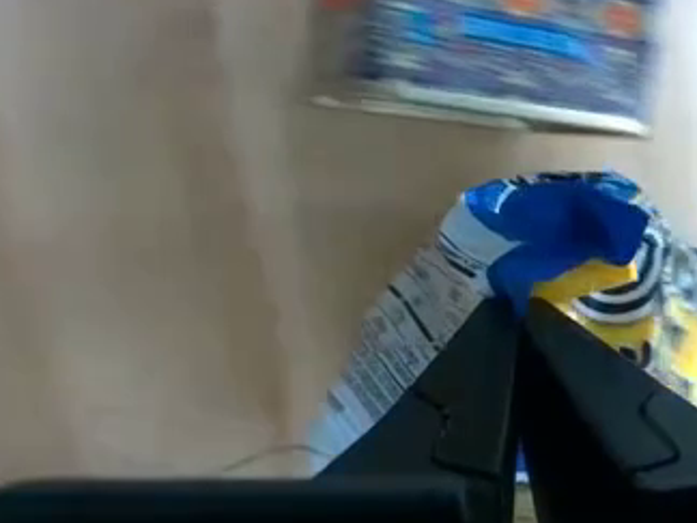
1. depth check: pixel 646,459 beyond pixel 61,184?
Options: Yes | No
No
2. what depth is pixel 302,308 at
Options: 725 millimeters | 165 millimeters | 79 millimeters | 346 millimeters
165 millimeters
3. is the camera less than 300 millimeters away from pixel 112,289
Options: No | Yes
Yes
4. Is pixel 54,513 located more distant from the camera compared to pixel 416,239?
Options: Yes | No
No
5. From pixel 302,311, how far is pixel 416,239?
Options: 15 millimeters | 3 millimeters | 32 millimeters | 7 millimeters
32 millimeters
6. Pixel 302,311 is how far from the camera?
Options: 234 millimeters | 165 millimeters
165 millimeters
